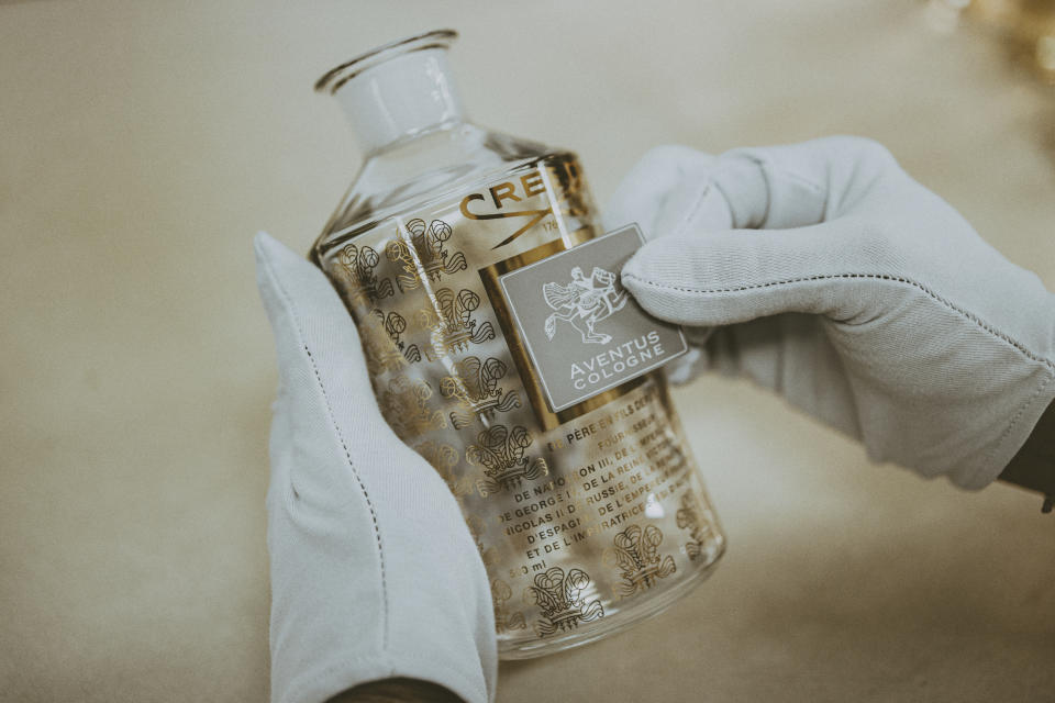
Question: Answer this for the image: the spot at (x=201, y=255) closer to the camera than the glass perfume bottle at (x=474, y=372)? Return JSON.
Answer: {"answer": false}

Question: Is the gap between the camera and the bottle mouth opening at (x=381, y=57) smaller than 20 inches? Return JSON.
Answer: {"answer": true}

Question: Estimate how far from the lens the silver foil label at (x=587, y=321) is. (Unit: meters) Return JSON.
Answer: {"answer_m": 0.25}

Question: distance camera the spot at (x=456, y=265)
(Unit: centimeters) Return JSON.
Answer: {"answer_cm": 25}

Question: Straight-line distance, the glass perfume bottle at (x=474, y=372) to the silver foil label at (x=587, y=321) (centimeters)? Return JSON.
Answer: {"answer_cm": 4}

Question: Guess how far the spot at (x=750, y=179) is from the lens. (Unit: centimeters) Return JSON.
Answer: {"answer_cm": 34}

